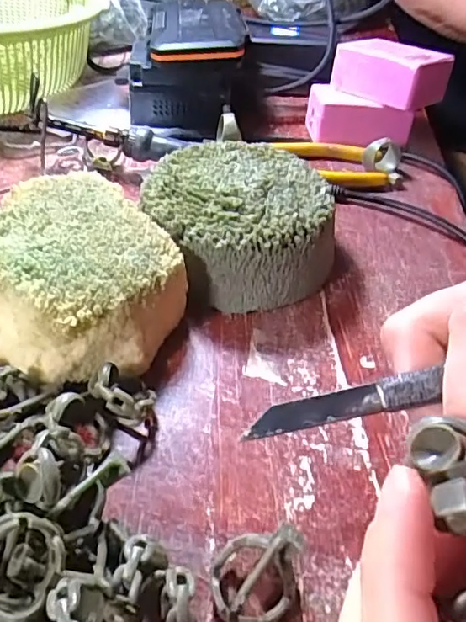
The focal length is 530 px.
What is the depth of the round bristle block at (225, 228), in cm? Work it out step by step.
Edges: (139, 206), (335, 206)
Physical size ≈ 10.7 cm
Apparent size = 335 - 139 = 196 px
Depth = focal length · physical size / apparent size = 530 · 10.7 / 196 = 28.9 cm
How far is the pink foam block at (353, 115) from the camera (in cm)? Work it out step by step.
Edges: (306, 111), (411, 127)
Physical size ≈ 8.0 cm
Apparent size = √((411 - 306)² + (127 - 111)²) = 106 px
Depth = focal length · physical size / apparent size = 530 · 8.0 / 106 = 40.0 cm
